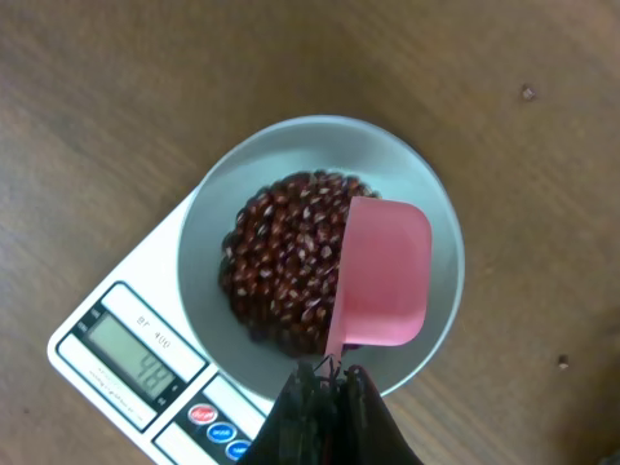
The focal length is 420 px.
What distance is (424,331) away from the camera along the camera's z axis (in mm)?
183

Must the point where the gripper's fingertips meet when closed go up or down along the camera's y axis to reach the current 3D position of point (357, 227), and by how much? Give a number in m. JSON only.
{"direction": "up", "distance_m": 0.036}

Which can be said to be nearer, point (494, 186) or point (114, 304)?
point (114, 304)

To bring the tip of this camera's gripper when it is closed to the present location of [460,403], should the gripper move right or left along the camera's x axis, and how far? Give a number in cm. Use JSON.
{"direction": "right", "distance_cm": 8.8}

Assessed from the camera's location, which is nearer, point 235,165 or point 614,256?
point 235,165

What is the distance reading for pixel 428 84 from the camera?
270mm

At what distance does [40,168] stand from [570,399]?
359 mm

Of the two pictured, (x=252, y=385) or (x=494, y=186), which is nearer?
(x=252, y=385)

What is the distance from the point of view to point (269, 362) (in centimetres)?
19.4

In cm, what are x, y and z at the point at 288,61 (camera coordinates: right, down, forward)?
(-1.3, -11.0, 26.9)

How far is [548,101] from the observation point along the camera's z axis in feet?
0.893

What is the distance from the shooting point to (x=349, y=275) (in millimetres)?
114

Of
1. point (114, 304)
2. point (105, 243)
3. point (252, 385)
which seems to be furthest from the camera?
point (105, 243)

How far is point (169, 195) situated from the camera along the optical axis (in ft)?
0.856

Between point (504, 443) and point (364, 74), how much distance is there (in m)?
0.251

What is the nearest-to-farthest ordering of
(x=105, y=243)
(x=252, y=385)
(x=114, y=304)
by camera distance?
1. (x=252, y=385)
2. (x=114, y=304)
3. (x=105, y=243)

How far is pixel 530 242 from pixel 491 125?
8.1 centimetres

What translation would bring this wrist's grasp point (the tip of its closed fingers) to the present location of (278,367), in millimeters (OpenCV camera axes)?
(-20, 27, 99)

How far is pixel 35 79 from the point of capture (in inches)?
10.41

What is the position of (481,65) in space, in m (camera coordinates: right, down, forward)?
(0.115, -0.112, 0.273)

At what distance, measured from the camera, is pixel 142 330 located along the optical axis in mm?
235

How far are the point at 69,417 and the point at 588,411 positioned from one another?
1.047ft

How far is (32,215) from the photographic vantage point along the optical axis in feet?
0.848

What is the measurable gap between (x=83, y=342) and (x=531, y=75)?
1.060ft

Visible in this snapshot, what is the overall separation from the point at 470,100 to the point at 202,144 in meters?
0.176

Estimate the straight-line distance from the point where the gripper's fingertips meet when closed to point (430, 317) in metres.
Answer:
0.101

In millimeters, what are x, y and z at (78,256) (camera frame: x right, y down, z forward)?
(-137, 14, 257)
